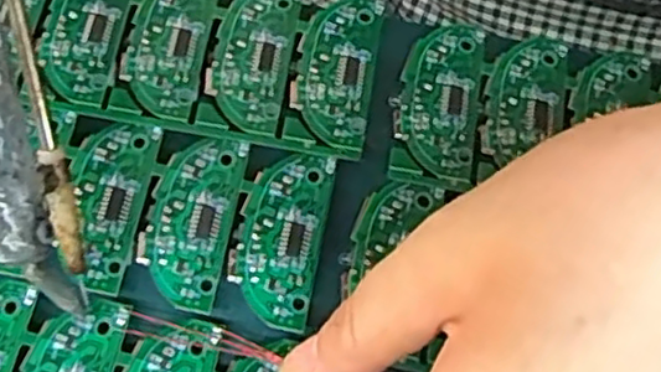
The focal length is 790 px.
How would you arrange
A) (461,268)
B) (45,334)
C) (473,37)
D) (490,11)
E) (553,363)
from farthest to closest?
(490,11), (473,37), (45,334), (461,268), (553,363)

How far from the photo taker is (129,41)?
224mm

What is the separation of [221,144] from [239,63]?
0.96 inches

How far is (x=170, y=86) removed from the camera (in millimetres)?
220

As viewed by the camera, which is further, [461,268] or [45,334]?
[45,334]

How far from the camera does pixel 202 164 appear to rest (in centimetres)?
21.7

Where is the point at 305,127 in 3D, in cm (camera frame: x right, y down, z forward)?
(-0.7, -1.7, 21.9)

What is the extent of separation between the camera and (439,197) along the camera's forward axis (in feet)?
0.711

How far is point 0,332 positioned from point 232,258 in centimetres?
6.0

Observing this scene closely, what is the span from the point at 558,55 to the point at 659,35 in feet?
0.362

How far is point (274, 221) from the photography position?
0.698 ft

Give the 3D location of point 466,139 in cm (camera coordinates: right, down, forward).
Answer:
(3.8, -1.3, 22.0)

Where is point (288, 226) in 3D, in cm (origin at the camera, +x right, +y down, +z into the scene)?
(-1.1, 1.0, 21.2)

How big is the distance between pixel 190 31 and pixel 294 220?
63 millimetres

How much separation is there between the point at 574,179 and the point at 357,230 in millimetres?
77

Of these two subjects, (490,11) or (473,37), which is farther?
(490,11)

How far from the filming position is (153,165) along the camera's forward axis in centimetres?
21.6

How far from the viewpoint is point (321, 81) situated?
223mm

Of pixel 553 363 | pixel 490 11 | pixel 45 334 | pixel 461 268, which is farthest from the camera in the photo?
pixel 490 11

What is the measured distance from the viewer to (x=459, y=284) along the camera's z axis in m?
0.155

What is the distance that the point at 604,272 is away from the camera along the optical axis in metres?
0.137

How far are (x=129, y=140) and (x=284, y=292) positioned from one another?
0.060 meters
